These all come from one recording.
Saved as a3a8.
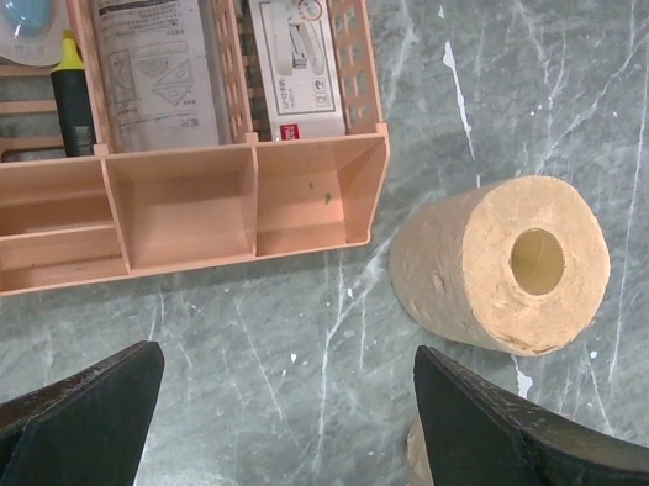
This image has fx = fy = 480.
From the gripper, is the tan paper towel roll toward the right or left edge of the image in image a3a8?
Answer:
Right
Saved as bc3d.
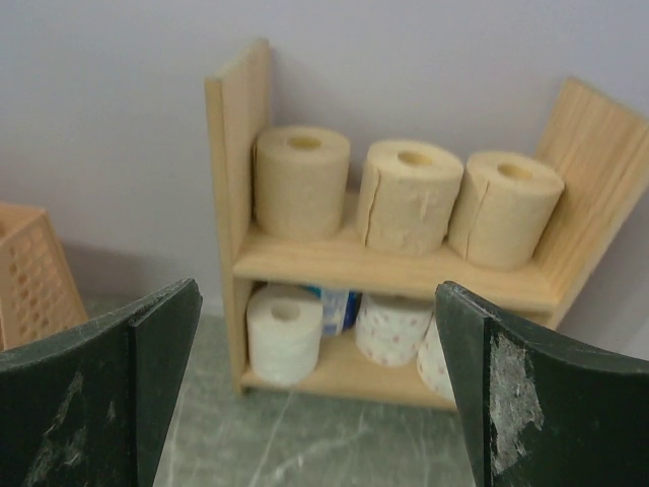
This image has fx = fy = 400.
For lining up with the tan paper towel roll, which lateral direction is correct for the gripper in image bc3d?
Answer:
Right
